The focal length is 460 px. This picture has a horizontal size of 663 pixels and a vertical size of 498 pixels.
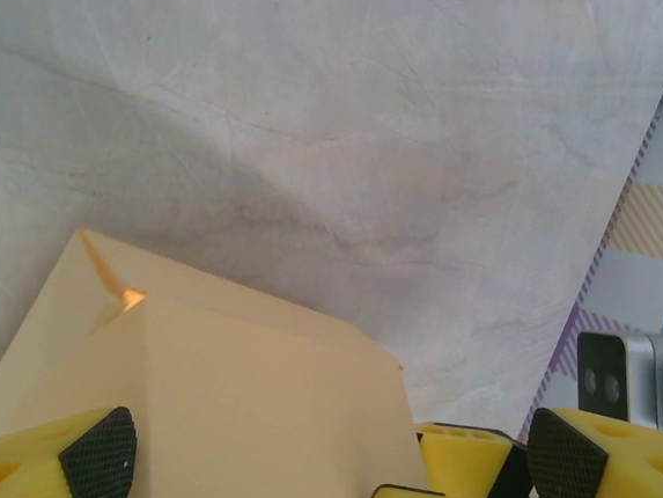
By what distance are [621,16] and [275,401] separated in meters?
0.45

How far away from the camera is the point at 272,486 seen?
11.8 cm

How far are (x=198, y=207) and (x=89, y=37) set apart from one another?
0.229 feet

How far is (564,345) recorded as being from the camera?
58.9 cm

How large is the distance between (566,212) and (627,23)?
0.563 ft

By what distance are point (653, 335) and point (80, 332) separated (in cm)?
18.9

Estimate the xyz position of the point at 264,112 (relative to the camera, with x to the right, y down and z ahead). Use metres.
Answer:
(-0.029, -0.058, 0.196)

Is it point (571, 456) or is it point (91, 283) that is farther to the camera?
point (91, 283)

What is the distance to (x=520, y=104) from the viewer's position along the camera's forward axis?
32.9 centimetres

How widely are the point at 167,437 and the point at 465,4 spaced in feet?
0.88

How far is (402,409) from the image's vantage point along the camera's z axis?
0.20 meters

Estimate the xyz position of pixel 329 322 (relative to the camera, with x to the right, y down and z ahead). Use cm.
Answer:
(-0.1, 3.7, 22.9)

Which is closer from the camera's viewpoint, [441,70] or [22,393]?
[22,393]

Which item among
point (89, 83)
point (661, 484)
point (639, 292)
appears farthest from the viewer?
point (639, 292)

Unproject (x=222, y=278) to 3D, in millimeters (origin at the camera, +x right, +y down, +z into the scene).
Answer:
(-49, 13, 204)

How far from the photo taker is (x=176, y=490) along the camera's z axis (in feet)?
0.31

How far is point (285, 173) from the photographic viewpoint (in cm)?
21.2

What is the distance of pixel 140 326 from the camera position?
11.3cm

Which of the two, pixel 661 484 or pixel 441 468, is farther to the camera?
pixel 441 468

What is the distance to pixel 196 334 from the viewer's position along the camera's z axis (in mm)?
124

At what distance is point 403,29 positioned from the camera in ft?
0.77

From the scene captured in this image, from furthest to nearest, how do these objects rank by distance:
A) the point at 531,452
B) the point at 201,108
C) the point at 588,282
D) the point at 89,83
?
the point at 588,282, the point at 201,108, the point at 89,83, the point at 531,452

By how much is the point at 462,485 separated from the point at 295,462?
0.363 feet
